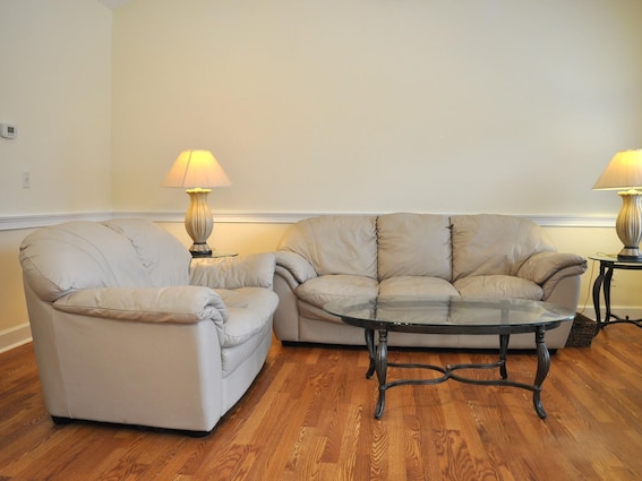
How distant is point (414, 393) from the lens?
2847 millimetres

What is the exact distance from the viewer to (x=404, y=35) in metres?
4.40

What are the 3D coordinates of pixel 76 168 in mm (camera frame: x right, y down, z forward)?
(-1827, -541, 4243)

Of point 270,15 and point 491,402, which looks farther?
point 270,15

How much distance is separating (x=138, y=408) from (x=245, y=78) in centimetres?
298

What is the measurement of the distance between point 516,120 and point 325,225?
166cm

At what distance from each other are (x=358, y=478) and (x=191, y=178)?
2.34 m

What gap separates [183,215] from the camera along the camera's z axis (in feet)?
15.4

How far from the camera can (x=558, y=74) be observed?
4308mm

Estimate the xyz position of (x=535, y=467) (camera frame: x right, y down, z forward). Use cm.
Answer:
(77, 82, 207)

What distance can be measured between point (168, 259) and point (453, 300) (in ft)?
5.21

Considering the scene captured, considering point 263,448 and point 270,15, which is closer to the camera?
point 263,448

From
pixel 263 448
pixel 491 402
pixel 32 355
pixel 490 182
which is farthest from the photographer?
pixel 490 182

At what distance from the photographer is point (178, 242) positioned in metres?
3.47

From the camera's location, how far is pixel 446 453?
2.20 meters

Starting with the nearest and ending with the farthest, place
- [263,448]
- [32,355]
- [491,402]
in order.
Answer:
[263,448] → [491,402] → [32,355]

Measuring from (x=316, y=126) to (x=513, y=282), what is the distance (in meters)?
1.94

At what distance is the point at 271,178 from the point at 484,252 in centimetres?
174

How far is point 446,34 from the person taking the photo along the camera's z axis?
4.37 metres

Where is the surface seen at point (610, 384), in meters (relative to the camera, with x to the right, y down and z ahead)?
(1.51, 0.75, 3.00)

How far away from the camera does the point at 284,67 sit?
451 cm

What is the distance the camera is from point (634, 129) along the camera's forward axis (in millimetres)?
4266

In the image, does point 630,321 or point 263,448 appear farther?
point 630,321
